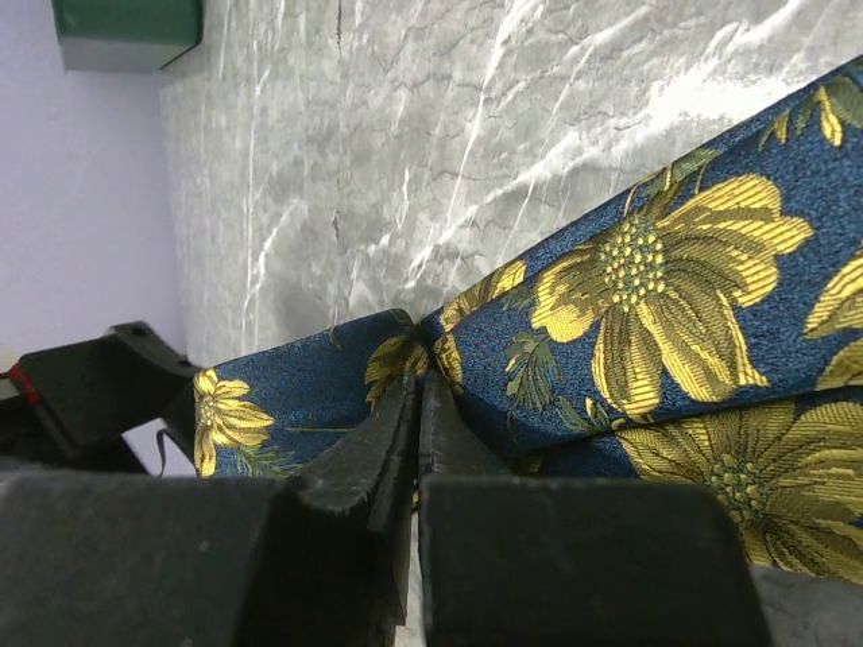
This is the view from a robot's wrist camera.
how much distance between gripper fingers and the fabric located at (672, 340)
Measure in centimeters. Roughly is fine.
Approximately 8 cm.

